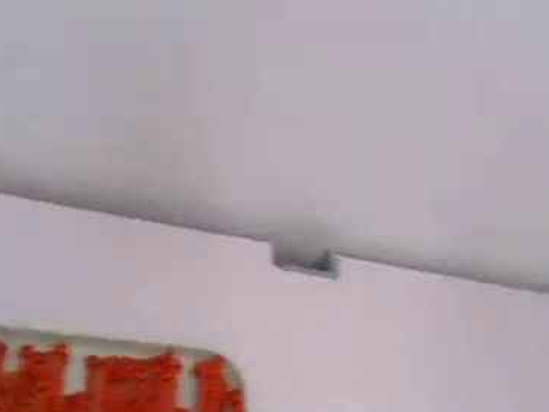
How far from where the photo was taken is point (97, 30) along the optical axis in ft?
1.396

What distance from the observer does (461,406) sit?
18.98 inches

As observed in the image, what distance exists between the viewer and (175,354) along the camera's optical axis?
0.416 meters

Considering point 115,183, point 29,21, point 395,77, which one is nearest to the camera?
point 29,21

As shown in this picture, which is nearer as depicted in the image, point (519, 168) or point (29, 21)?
point (29, 21)

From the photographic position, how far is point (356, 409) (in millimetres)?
445

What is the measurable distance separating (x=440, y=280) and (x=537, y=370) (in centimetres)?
13.3

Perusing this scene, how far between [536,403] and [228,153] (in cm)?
36.5

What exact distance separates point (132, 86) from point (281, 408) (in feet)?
0.861

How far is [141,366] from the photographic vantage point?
0.404 metres

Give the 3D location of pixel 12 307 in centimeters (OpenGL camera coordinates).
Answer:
(-17.8, -7.1, -41.4)

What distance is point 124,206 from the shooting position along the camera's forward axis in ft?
1.736

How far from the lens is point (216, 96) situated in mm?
465

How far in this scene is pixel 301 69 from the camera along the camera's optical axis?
0.454 metres

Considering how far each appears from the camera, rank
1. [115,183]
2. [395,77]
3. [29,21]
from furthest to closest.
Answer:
1. [115,183]
2. [395,77]
3. [29,21]

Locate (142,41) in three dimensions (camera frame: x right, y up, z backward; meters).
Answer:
(-0.090, 0.114, -0.433)

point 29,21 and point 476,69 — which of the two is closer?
point 29,21

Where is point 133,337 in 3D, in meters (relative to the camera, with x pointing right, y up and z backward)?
(-0.100, -0.095, -0.425)

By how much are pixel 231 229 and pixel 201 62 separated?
0.171 meters

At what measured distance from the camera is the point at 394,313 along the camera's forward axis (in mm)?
539

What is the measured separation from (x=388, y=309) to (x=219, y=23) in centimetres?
29.0

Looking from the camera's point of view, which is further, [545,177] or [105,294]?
[545,177]

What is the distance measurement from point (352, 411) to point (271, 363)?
74mm
